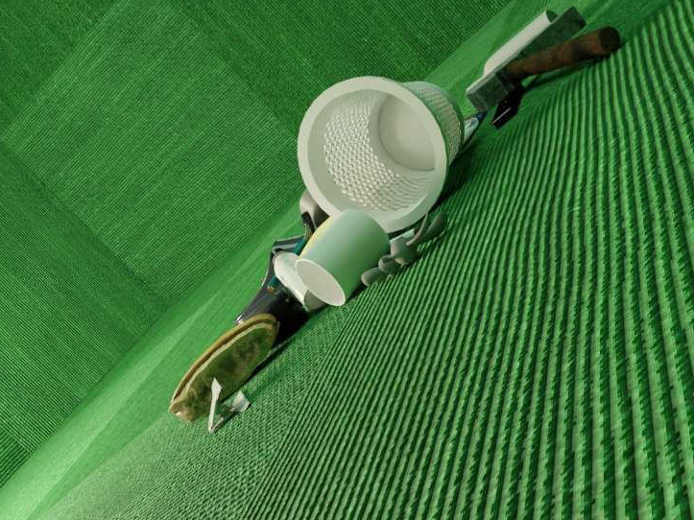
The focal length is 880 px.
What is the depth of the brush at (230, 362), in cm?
110.0
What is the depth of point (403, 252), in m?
0.907
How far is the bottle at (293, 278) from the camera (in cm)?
113.1
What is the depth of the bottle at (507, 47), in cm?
144.0
